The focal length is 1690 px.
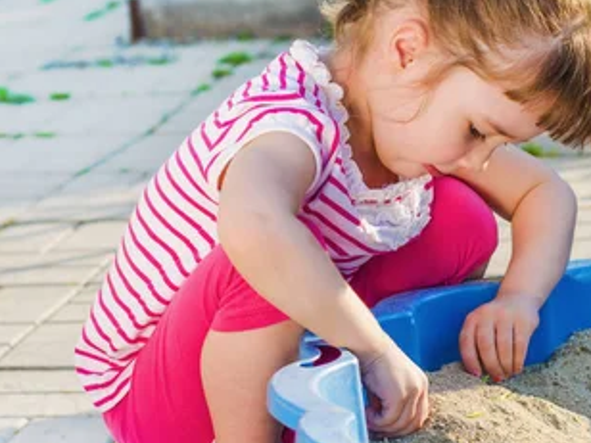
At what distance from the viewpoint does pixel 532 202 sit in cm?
243

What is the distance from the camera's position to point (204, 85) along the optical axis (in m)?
5.28

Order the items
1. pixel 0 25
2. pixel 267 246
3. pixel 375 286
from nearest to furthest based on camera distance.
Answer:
pixel 267 246
pixel 375 286
pixel 0 25

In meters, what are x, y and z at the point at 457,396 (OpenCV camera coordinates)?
(0.21, 0.23, 2.24)

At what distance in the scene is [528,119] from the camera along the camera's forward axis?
2063 millimetres

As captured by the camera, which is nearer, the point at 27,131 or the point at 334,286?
the point at 334,286

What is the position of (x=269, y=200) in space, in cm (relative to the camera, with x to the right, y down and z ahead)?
(-3, -3, 201)

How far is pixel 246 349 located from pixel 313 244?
182 mm

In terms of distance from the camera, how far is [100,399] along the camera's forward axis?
2385 millimetres

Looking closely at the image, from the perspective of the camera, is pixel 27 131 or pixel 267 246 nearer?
pixel 267 246

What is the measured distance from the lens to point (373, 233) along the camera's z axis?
2.28m

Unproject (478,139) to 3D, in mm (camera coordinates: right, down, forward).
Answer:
(229, -103, 2108)

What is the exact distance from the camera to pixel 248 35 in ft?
19.9

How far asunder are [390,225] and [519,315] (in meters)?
0.22

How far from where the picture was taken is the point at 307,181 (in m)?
2.11

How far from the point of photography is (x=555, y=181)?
2.45 metres

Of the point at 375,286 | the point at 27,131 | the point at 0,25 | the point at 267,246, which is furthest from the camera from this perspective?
the point at 0,25

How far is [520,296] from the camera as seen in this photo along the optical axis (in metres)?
2.34

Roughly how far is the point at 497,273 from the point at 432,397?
3.51 ft

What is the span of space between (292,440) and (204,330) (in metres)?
0.26

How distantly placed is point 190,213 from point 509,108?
464 millimetres

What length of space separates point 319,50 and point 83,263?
4.66ft

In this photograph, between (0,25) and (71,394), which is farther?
(0,25)
